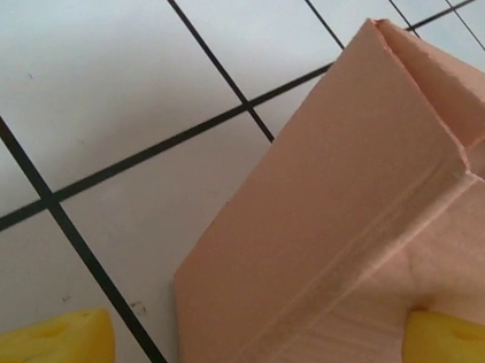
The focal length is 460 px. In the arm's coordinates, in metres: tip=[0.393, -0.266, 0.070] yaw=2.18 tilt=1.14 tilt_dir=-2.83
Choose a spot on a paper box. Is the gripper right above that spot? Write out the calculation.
Paper box: pixel (408, 190)
Where the gripper would land: (258, 332)
Offset right in the image ≈ 0.001 m
Offset up in the image ≈ 0.013 m
Image right, in the arm's axes = (cos(yaw), sin(yaw)) = (cos(2.18), sin(2.18)) = (-0.572, 0.820)
Image up, in the arm's axes = (-sin(yaw), cos(yaw)) = (-0.820, -0.572)
Move = offset right * image right + offset up * image up = 0.001 * (-0.572, 0.820) + 0.013 * (-0.820, -0.572) = (-0.011, -0.007) m
Target = tip + move = (0.393, -0.266) + (-0.011, -0.007) = (0.382, -0.273) m
Distance to move = sqrt((-0.011)^2 + (-0.007)^2) = 0.013 m
Lined up (within 0.02 m)? 0.013 < 0.02, so yes
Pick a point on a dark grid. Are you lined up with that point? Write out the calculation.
Dark grid: pixel (51, 199)
Where the gripper would land: (258, 332)
Offset right in the image ≈ -0.041 m
Offset up in the image ≈ 0.048 m
Image right, in the arm's axes = (cos(yaw), sin(yaw)) = (cos(2.18), sin(2.18)) = (-0.572, 0.820)
Image up, in the arm's axes = (-sin(yaw), cos(yaw)) = (-0.820, -0.572)
Move = offset right * image right + offset up * image up = -0.041 * (-0.572, 0.820) + 0.048 * (-0.820, -0.572) = (-0.016, -0.061) m
Target = tip + move = (0.393, -0.266) + (-0.016, -0.061) = (0.377, -0.327) m
Distance to move = sqrt((-0.016)^2 + (-0.061)^2) = 0.063 m
Lined up (within 0.02 m)? 0.063 >= 0.02, so no
